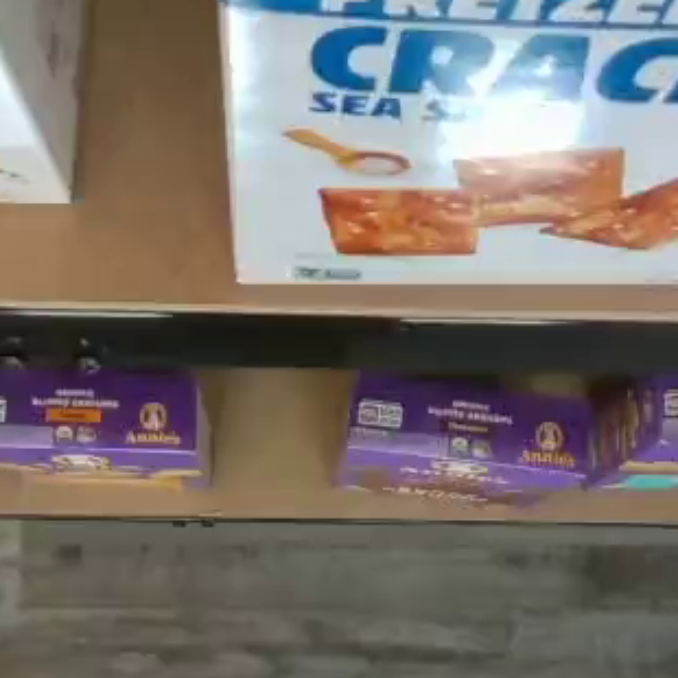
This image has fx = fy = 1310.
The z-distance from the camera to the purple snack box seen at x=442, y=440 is 75.4 centimeters.
